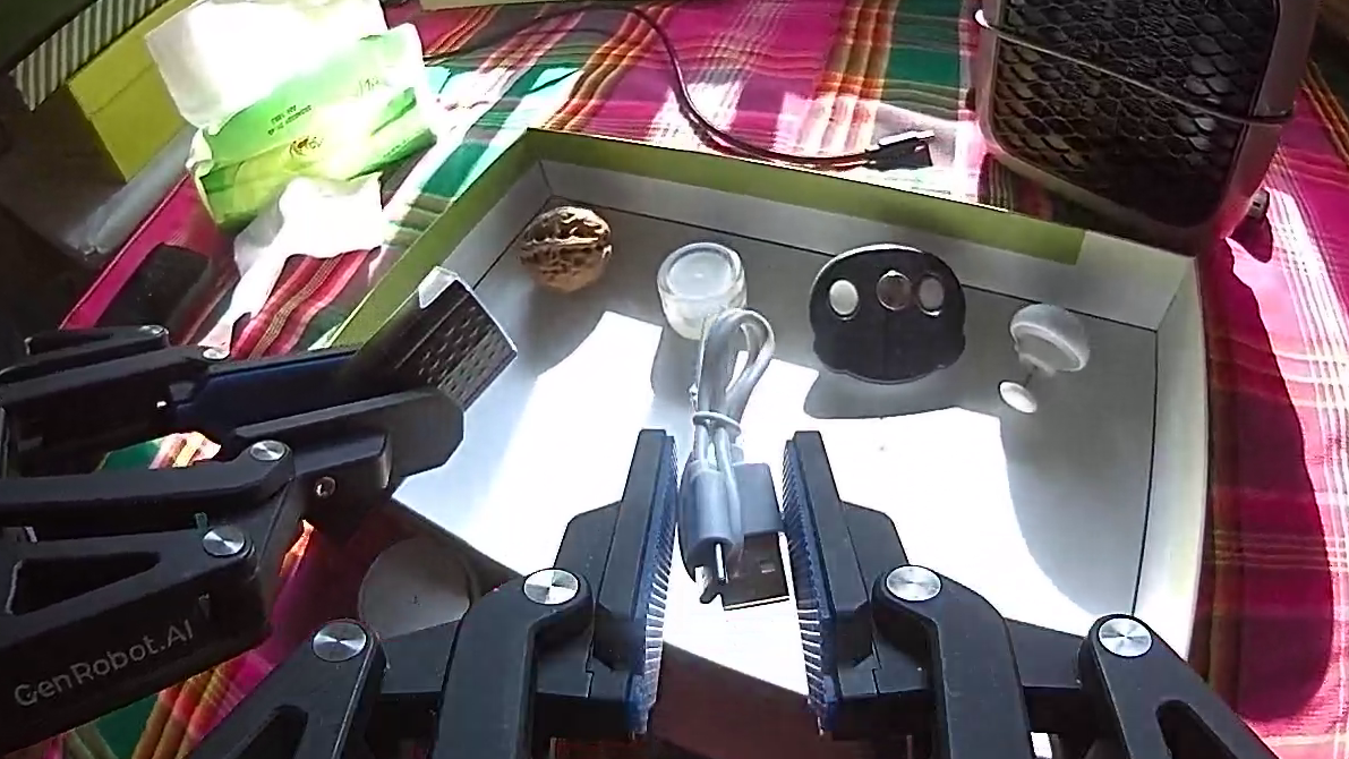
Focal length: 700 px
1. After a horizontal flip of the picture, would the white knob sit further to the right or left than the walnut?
left
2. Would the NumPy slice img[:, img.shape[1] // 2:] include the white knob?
yes
